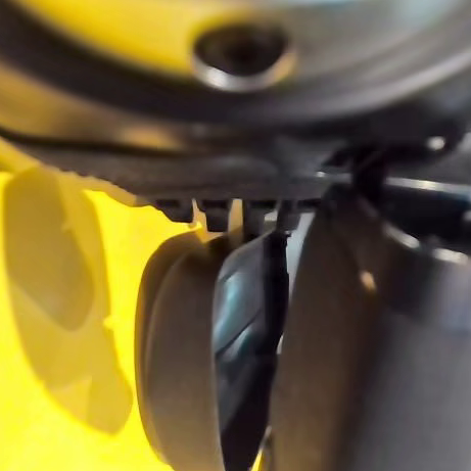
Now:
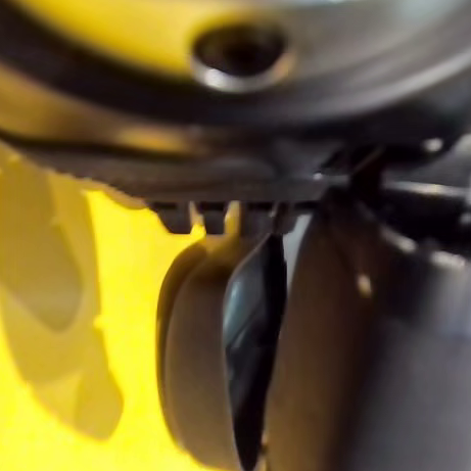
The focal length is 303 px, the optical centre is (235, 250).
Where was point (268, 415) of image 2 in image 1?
on the gripper
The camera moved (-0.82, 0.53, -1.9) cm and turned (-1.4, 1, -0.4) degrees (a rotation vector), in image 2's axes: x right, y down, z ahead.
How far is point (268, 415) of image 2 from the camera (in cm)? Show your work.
Match in image 1: it moves with the camera, so can't triangulate
Depth ≈ 7.9 cm
